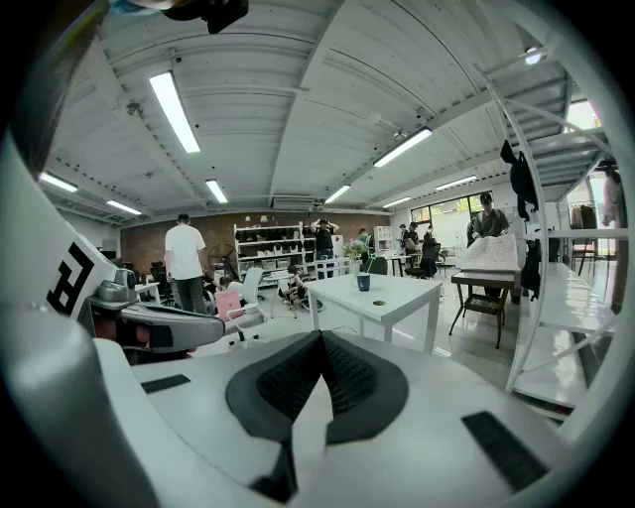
1. Point 348,164 or point 324,244: which one is farther away from the camera?
Point 324,244 is further away.
2. Does point 303,218 fall at a range of less than 9 meters from the camera?
yes
3. Given point 414,338 and point 448,283, return the one closer to the camera.
That's point 414,338.
4. Give me the range from the camera to point 320,117. A rough figure will do.
That's 2.0 meters.
5. How far does point 235,134 lie from the point of view of this shot? A rough figure will do.
Looks like 2.0 meters.
6. Point 448,283 is how far from point 303,218? A rough figure will do.
Close to 5.4 meters.
